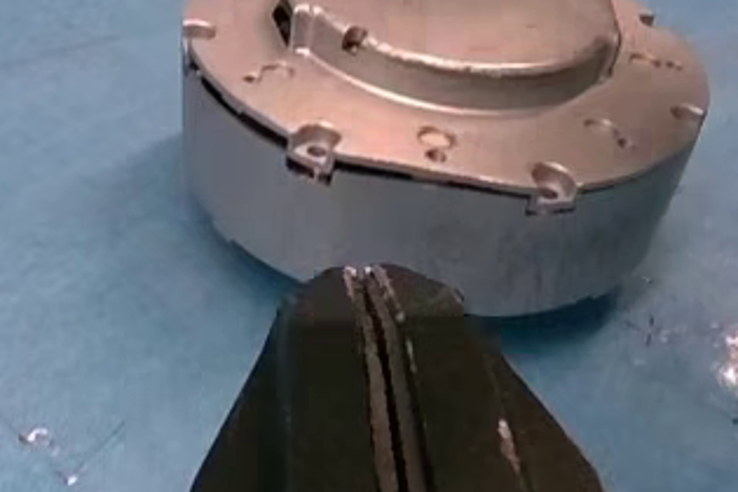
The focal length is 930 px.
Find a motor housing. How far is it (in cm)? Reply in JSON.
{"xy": [441, 216], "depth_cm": 14.0}
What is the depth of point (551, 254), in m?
0.144
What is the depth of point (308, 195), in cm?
14.5
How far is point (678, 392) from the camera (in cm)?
14.9
